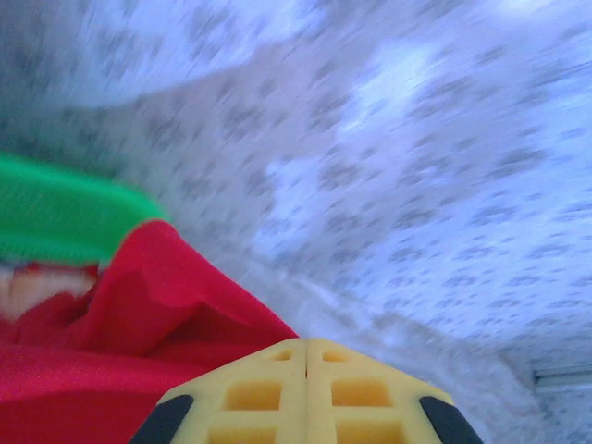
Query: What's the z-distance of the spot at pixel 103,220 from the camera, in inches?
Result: Around 15.6 inches.
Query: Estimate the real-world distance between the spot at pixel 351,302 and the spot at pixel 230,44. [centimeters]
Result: Around 47.2 centimeters.
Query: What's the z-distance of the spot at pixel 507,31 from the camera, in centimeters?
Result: Around 24.7 centimeters.
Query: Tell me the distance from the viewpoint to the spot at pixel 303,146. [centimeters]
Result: Around 36.0 centimeters.
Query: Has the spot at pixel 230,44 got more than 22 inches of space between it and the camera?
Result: No.
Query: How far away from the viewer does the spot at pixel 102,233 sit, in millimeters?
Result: Around 412 millimeters.
